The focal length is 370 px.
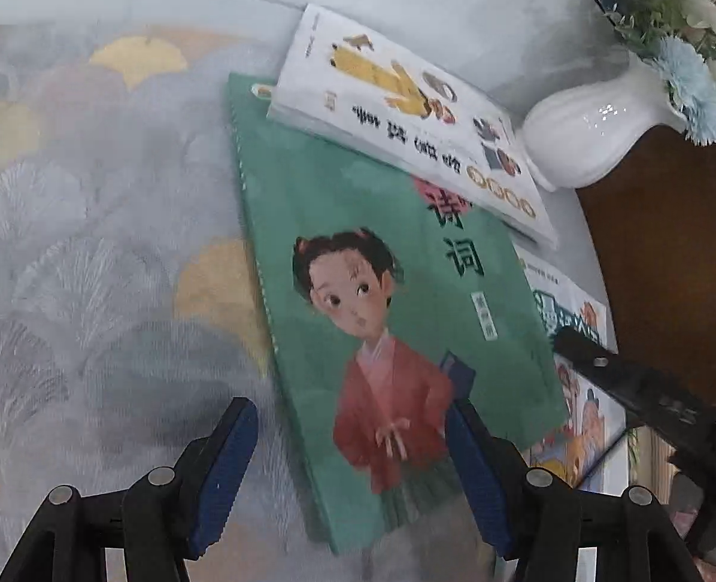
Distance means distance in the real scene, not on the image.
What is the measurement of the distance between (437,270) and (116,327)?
14.3cm

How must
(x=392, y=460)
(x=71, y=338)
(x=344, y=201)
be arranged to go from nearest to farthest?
(x=71, y=338), (x=392, y=460), (x=344, y=201)

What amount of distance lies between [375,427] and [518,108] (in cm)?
38.2

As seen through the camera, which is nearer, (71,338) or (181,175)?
(71,338)

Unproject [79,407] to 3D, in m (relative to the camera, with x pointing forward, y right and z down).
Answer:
(0.084, -0.084, 0.034)

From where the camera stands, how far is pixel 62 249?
0.311 feet

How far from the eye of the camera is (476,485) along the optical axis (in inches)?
3.19

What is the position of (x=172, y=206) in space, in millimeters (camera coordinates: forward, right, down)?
(122, -69, -32)

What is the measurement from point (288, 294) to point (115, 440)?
80 mm

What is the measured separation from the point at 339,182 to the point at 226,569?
164 millimetres

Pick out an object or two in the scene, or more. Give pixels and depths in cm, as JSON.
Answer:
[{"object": "green book", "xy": [383, 329], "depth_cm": 15.0}, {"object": "patterned cloth", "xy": [54, 239], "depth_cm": 9.4}]

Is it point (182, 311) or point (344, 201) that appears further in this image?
point (344, 201)

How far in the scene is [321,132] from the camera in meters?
0.173

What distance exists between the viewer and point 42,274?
88 millimetres

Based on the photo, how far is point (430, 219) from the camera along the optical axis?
0.192m

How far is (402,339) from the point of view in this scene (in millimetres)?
153

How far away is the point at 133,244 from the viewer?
11.0 cm

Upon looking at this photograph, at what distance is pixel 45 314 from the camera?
8.6cm
